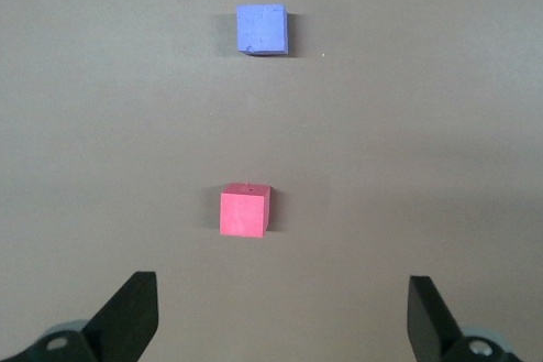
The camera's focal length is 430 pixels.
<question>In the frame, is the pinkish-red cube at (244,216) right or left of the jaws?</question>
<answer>Left.</answer>
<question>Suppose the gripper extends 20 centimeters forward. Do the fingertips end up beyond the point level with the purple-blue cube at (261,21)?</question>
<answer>No.</answer>
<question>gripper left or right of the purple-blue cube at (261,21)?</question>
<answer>Right.</answer>
